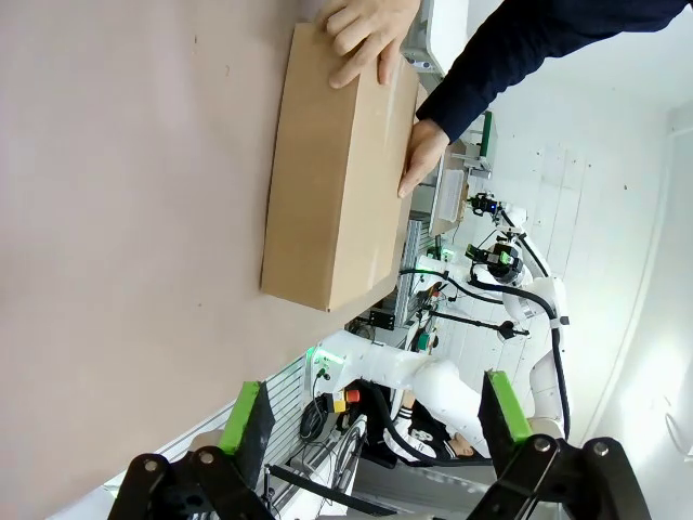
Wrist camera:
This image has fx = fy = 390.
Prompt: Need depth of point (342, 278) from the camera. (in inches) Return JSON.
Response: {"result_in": 19.2}

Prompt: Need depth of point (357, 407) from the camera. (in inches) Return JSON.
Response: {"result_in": 51.6}

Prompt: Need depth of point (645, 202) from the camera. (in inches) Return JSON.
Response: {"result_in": 101.8}

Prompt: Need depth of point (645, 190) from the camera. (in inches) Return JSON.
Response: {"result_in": 101.1}

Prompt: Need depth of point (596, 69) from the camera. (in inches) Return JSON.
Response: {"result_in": 98.7}

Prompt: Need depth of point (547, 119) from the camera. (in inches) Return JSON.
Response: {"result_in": 111.2}

